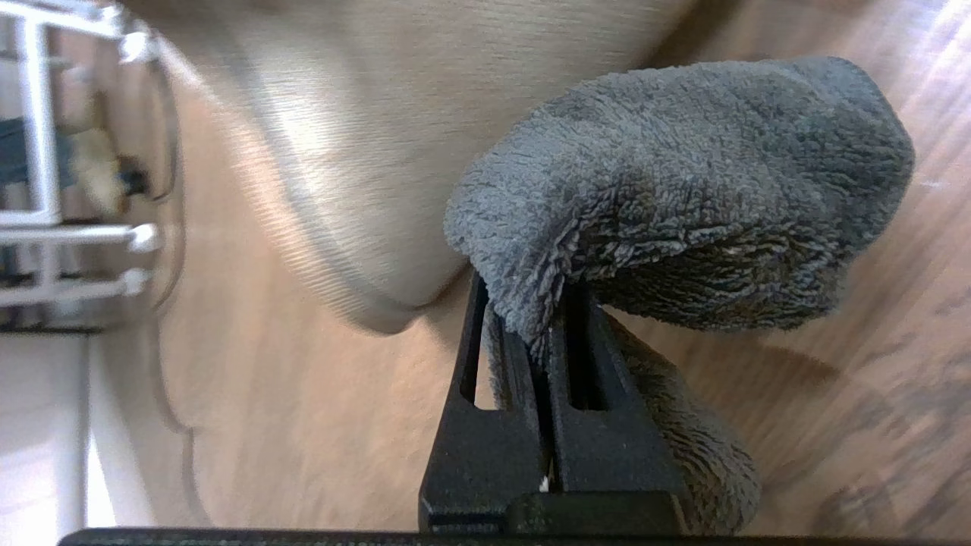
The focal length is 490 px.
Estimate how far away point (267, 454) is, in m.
0.62
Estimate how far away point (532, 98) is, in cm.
19.7
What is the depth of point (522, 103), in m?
0.20
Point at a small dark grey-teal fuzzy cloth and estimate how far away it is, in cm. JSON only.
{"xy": [692, 186], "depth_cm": 11.2}
